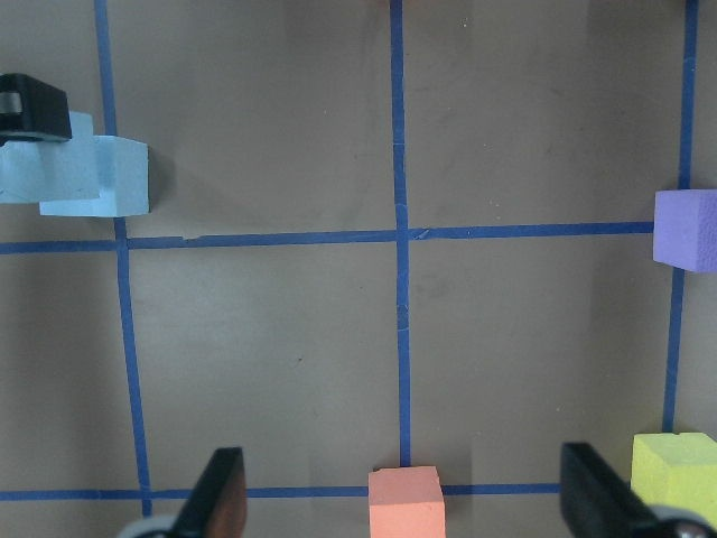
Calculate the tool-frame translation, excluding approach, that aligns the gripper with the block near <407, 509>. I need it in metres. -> Shift 0.023 metres to the right and 0.160 metres down.
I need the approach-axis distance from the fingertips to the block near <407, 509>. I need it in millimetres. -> 243 millimetres in the pointing direction.
